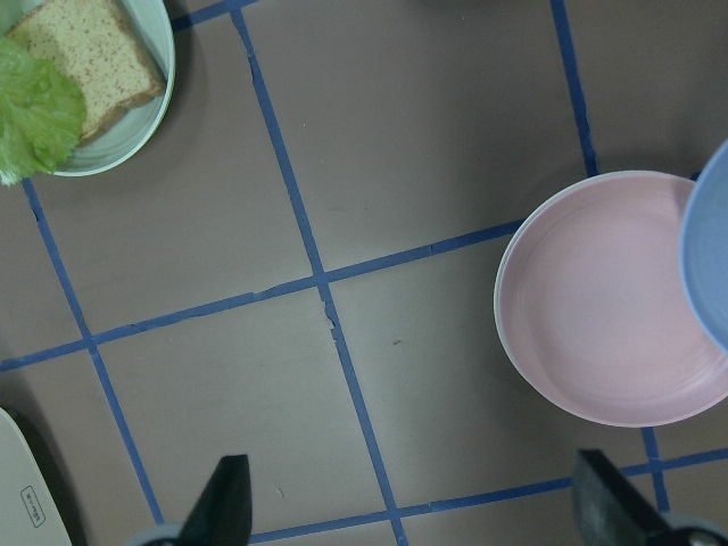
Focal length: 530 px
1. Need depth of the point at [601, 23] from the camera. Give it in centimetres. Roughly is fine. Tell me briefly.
It's 40 centimetres away.
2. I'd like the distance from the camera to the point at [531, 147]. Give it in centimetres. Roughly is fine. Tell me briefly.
42 centimetres, roughly.
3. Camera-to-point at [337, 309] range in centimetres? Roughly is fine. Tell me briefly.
That's 48 centimetres.
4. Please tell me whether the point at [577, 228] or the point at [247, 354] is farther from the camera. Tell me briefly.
The point at [247, 354] is farther.
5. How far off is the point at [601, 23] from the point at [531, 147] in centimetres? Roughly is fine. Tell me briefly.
10 centimetres
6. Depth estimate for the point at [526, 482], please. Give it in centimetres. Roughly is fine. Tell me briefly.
Roughly 49 centimetres from the viewpoint.
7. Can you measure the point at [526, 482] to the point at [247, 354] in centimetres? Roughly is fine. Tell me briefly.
28 centimetres or so.
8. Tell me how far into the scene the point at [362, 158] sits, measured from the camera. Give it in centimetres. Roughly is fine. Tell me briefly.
It's 44 centimetres away.
